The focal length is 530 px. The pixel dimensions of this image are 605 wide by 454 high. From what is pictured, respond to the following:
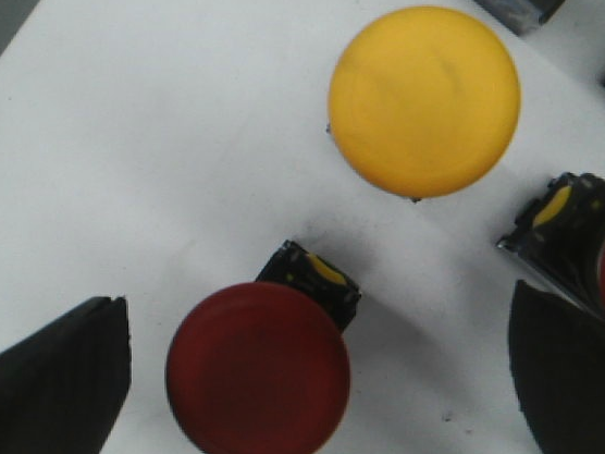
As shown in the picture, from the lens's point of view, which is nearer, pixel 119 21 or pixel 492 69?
pixel 492 69

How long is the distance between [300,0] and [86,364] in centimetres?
13.9

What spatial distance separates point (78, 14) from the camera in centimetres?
18.7

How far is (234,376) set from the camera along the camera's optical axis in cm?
11.1

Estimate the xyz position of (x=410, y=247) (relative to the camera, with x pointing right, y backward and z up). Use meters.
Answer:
(0.037, -0.180, -0.007)

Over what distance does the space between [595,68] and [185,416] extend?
0.526ft

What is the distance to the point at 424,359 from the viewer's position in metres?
0.181

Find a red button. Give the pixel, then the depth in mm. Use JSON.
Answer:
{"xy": [258, 376], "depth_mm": 111}

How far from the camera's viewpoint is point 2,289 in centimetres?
19.5

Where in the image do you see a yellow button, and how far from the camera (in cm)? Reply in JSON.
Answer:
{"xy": [426, 100], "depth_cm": 10.4}

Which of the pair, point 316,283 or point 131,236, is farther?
point 131,236

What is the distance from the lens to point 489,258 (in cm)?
17.7

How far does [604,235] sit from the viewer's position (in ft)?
0.376

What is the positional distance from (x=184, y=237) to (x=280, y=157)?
0.044 meters

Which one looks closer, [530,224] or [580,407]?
[580,407]

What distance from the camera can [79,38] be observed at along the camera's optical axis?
0.187 meters

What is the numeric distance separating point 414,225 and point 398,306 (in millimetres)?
28

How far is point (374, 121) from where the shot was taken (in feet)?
0.345

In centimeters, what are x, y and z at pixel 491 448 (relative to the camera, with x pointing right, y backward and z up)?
(6.3, -18.1, -7.4)
